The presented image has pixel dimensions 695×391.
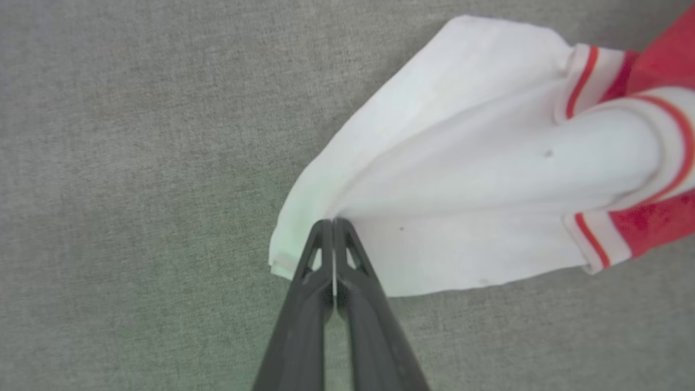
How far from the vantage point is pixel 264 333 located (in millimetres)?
146

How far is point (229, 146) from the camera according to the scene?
149 millimetres

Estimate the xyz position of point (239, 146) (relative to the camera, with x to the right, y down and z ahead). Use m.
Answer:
(-0.053, -0.024, 0.149)

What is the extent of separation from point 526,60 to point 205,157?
15.3cm

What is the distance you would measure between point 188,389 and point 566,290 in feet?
0.602

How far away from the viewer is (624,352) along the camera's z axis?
0.498 ft

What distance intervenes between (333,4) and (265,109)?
0.064 meters

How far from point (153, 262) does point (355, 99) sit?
123 mm

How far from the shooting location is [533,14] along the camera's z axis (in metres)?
0.158

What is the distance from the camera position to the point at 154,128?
0.144 meters

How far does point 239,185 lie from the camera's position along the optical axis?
0.490 ft

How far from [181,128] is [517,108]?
0.503 feet

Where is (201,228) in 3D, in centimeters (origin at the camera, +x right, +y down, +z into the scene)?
(-7.0, 1.6, 14.7)

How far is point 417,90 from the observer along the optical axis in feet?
0.440

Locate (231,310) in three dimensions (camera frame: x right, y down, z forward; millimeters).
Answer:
(-55, 54, 146)

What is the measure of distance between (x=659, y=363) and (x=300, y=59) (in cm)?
23.1

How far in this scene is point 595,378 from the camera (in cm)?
15.0

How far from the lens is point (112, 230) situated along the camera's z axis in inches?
5.60
